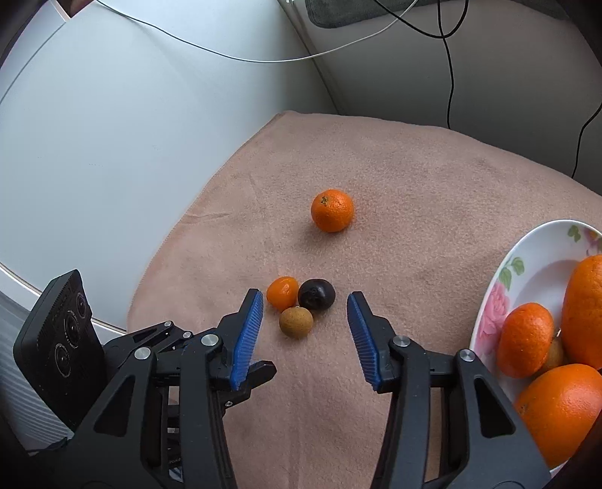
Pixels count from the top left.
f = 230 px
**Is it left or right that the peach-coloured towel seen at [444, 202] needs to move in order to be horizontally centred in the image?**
left

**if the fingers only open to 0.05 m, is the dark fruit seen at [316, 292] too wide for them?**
No

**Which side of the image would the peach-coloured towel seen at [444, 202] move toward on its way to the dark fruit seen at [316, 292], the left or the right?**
left

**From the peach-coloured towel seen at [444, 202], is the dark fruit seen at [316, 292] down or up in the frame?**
down

